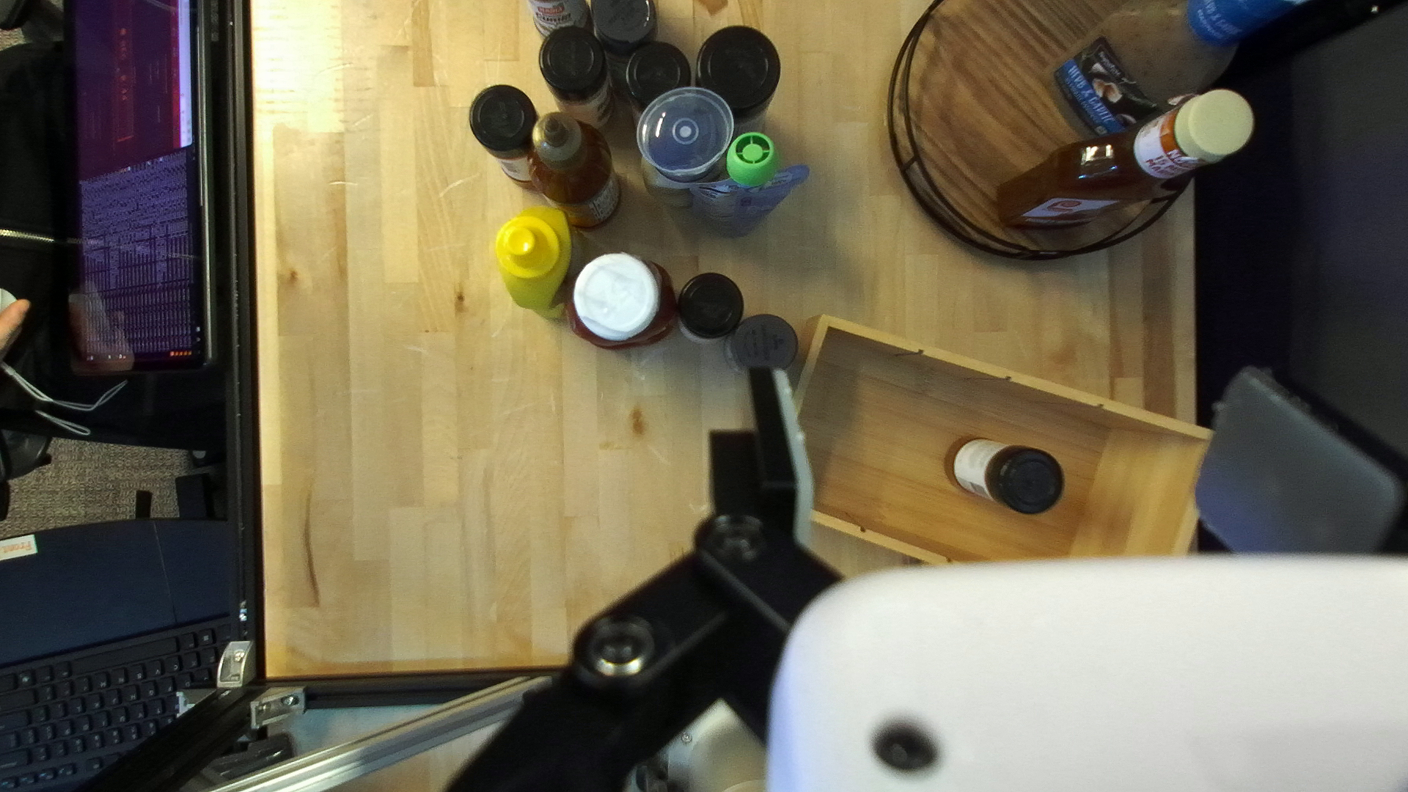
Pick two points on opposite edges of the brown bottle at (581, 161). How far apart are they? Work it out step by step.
Actual size ≈ 5.4 cm
Endpoints: (545, 197), (604, 140)
Size in pixels = √((604 - 545)² + (197 - 140)²) = 82 px
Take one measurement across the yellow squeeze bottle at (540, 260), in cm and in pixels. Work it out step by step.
Actual size ≈ 4.5 cm
Endpoints: (497, 253), (568, 265)
Size in pixels = √((568 - 497)² + (265 - 253)²) = 72 px
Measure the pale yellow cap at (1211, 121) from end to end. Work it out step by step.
Actual size ≈ 3.4 cm
Endpoints: (1198, 95), (1228, 154)
Size in pixels = √((1228 - 1198)² + (154 - 95)²) = 66 px
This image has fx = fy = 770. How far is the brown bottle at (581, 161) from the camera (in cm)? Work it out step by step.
Distance = focal length × actual size / size in pixels = 770 × 5.4 / 82 = 50.7 cm
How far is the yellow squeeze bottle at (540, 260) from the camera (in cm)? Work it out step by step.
Distance = focal length × actual size / size in pixels = 770 × 4.5 / 72 = 48.1 cm
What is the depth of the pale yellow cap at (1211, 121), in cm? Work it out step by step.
Distance = focal length × actual size / size in pixels = 770 × 3.4 / 66 = 39.7 cm
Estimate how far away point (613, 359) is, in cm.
62.5
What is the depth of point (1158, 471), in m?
0.561
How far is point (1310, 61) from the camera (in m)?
0.718
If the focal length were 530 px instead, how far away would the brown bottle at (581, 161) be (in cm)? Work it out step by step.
Distance = focal length × actual size / size in pixels = 530 × 5.4 / 82 = 34.9 cm
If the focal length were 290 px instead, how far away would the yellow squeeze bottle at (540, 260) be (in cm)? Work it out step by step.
Distance = focal length × actual size / size in pixels = 290 × 4.5 / 72 = 18.1 cm
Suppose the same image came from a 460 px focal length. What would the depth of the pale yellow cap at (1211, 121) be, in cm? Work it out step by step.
Distance = focal length × actual size / size in pixels = 460 × 3.4 / 66 = 23.7 cm
